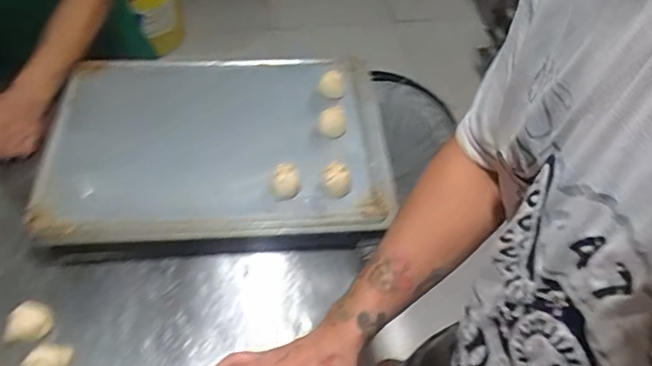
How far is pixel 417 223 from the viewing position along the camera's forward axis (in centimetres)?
50.3

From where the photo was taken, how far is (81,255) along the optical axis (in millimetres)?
656

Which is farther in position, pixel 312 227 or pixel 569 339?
pixel 312 227

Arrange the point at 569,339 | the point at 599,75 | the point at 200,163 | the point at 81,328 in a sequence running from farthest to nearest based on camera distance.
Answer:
the point at 200,163 → the point at 81,328 → the point at 569,339 → the point at 599,75

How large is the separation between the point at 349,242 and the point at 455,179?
0.239m

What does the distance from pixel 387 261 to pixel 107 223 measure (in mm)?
354

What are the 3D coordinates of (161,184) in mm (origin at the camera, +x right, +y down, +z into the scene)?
(-223, 3, 687)

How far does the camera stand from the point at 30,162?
0.759 m

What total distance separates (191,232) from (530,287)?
42.4 cm

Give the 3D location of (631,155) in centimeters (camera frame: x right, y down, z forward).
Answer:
(15.4, -1.4, 25.6)

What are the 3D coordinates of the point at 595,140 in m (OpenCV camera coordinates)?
(0.150, -0.024, 0.282)

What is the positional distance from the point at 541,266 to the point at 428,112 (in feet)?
3.457

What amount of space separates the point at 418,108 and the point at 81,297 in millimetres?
918

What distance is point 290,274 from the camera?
0.679 meters

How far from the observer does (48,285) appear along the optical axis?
64.8 cm

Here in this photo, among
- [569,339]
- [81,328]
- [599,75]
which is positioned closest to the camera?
[599,75]

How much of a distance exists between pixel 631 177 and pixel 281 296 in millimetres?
480

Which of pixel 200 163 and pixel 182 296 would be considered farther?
pixel 200 163

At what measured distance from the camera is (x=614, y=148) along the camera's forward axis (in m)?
0.266

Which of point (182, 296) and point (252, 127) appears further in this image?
point (252, 127)

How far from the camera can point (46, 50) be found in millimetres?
811

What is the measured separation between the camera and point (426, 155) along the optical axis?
1399mm

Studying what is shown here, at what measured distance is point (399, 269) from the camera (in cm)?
49.2
